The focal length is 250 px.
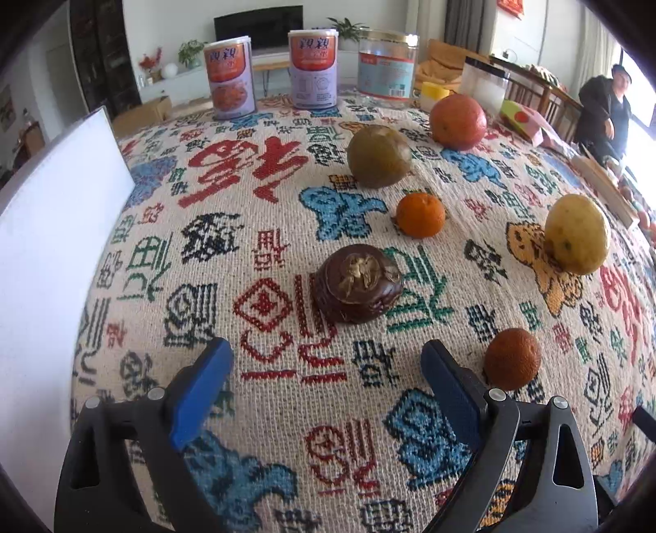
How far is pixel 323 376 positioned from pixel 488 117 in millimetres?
461

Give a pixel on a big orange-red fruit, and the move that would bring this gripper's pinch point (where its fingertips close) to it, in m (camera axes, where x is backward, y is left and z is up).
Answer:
[458, 122], offset (-0.071, -0.139, 0.188)

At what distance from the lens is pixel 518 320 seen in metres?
0.12

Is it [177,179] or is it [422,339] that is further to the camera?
[177,179]

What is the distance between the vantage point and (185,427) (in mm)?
61

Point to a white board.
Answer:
(45, 254)

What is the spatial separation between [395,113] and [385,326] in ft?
1.01

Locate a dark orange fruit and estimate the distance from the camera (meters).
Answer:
(511, 358), 0.087 meters

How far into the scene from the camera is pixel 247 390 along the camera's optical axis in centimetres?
10.3

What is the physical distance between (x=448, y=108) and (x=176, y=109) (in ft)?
8.44

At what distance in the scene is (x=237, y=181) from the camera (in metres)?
0.19

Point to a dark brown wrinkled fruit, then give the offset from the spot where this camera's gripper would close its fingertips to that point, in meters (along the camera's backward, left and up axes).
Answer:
[358,284], offset (0.019, -0.015, 0.029)

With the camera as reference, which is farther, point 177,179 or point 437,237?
point 177,179

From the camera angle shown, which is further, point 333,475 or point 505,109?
point 505,109

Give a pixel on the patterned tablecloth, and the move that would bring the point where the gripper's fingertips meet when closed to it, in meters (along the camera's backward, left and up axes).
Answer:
(287, 410), offset (0.032, 0.016, -0.026)

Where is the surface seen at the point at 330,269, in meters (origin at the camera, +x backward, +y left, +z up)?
(-0.117, -0.003, 0.001)

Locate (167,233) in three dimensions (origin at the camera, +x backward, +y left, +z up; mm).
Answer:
(-161, 117, 28)

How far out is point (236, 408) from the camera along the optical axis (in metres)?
0.10

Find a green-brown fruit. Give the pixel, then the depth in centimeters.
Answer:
(378, 157), 15.8 centimeters

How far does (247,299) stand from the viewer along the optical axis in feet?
0.43

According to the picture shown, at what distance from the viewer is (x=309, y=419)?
0.10 m

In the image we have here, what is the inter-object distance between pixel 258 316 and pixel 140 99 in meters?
3.05

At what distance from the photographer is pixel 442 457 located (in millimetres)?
83
